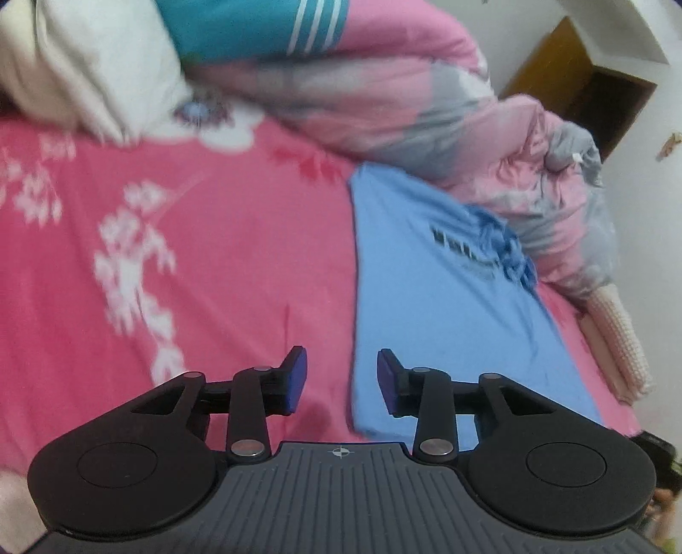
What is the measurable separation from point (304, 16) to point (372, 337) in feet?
1.520

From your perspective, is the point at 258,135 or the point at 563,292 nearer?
the point at 258,135

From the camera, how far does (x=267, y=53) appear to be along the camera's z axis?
15.98 inches

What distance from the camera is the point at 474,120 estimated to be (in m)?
0.526

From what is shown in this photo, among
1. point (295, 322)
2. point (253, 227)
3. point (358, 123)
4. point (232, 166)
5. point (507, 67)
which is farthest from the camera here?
point (507, 67)

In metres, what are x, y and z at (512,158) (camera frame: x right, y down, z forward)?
(0.417, -0.307, 0.679)

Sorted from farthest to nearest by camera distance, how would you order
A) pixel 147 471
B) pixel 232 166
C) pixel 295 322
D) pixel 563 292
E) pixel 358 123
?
pixel 563 292 > pixel 358 123 > pixel 232 166 > pixel 295 322 > pixel 147 471

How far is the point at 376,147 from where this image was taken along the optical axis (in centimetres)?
51.3

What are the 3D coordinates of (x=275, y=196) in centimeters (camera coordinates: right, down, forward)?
(-7.2, -8.9, 32.2)

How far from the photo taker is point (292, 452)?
0.064 meters

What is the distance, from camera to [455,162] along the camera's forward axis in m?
0.566

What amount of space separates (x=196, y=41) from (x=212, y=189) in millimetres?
319

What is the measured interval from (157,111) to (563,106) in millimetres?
2582

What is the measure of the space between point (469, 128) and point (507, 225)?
8.54 inches

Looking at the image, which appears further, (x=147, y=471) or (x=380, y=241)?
(x=380, y=241)

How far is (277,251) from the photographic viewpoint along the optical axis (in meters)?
0.257

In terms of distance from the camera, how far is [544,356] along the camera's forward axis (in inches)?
15.84

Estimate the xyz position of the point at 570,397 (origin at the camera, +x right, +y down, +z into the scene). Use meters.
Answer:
(0.326, 0.168, 0.358)

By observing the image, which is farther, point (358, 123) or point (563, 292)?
point (563, 292)

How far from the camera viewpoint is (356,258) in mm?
319

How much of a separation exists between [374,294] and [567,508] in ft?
0.816

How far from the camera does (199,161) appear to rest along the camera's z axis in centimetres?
29.3

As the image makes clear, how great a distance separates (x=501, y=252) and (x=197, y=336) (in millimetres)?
544
